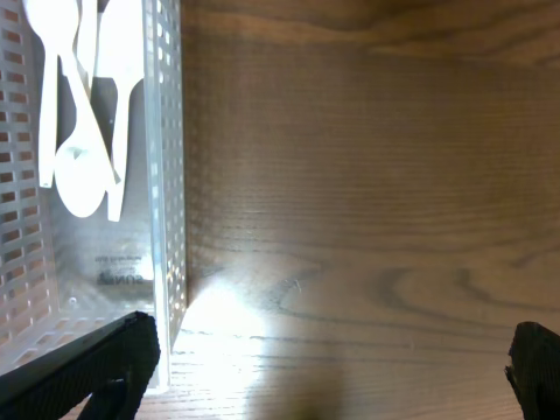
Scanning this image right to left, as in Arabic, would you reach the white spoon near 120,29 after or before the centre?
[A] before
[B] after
B
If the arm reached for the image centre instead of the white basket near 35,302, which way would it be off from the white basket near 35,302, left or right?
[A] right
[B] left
A
